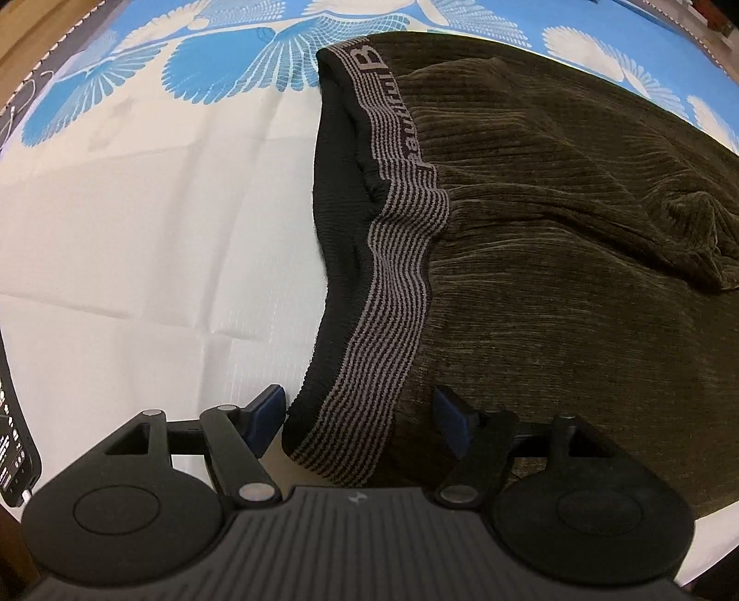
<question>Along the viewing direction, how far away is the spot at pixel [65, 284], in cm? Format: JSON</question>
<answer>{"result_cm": 19.0}</answer>
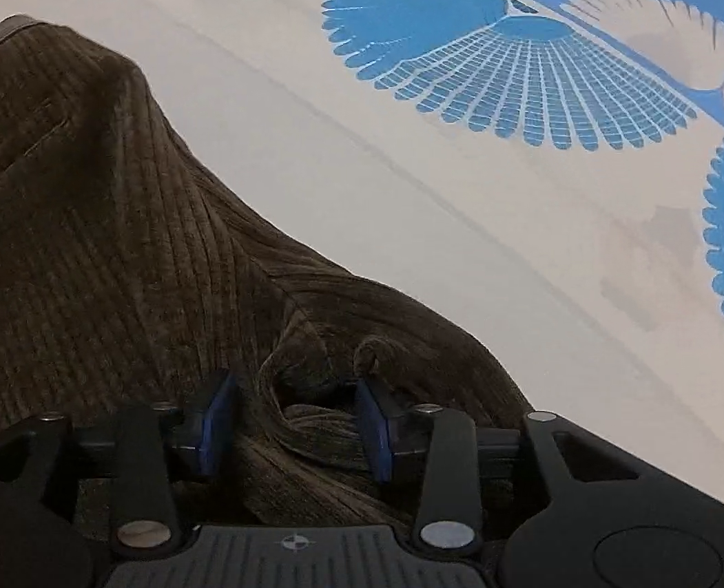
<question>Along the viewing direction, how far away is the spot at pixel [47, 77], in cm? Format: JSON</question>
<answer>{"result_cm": 21.9}</answer>
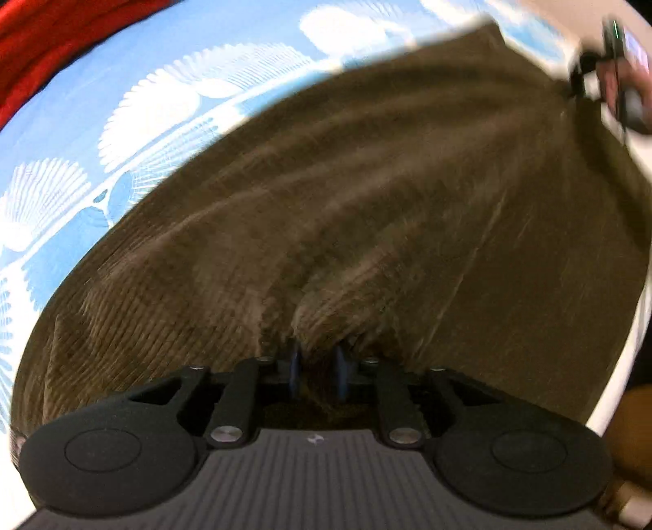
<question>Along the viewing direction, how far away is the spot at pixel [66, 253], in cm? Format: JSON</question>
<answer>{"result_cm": 21.1}</answer>
